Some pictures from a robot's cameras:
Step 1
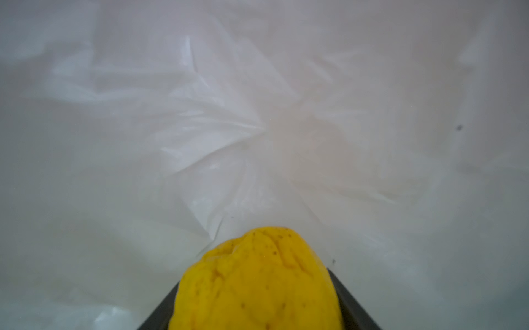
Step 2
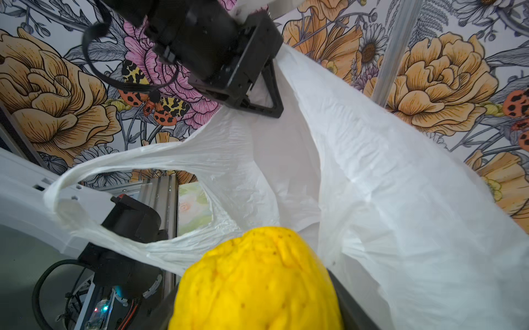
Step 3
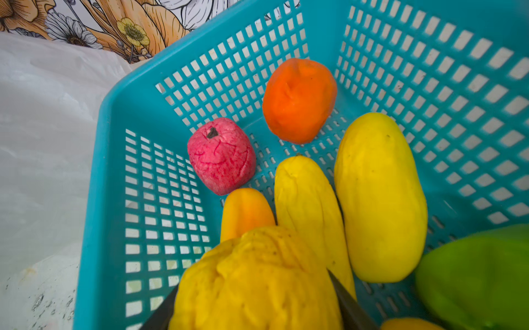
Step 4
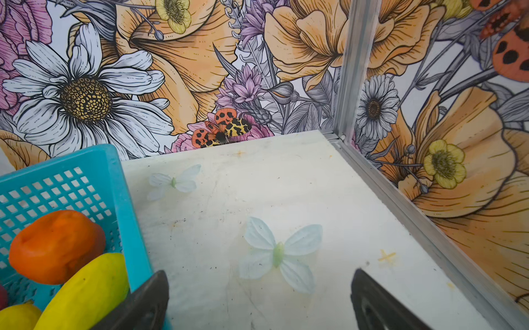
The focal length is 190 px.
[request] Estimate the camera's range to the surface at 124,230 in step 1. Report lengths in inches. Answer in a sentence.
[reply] The distance from the camera to the surface at 124,230 in step 1 is 6.2 inches.
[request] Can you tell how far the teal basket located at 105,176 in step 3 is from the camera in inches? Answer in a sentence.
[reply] In camera coordinates, the teal basket located at 105,176 in step 3 has a depth of 5.0 inches.
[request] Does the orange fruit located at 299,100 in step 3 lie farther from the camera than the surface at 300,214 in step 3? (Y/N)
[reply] Y
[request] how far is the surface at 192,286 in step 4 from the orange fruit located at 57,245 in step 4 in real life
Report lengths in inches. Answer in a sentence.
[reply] Taking depth into account, the orange fruit located at 57,245 in step 4 and the surface at 192,286 in step 4 are 5.6 inches apart.
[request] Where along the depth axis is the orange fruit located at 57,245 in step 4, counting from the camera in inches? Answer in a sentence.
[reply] From the lens, the orange fruit located at 57,245 in step 4 is about 7.4 inches away.
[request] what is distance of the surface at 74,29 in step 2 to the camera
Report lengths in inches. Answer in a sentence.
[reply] The estimated depth of the surface at 74,29 in step 2 from the camera is 14.0 inches.
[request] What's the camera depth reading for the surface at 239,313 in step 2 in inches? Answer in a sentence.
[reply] By my estimate, the surface at 239,313 in step 2 is 2.5 inches from the camera.
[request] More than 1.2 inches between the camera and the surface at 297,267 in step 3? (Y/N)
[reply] Y
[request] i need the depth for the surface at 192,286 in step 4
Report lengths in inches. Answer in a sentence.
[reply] Along the camera's viewing axis, the surface at 192,286 in step 4 is 8.1 inches out.
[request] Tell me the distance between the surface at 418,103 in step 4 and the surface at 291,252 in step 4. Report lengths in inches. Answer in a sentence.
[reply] The straight-line distance between the surface at 418,103 in step 4 and the surface at 291,252 in step 4 is 11.3 inches.
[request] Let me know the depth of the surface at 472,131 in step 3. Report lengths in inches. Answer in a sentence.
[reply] The camera sees the surface at 472,131 in step 3 at a depth of 4.7 inches.
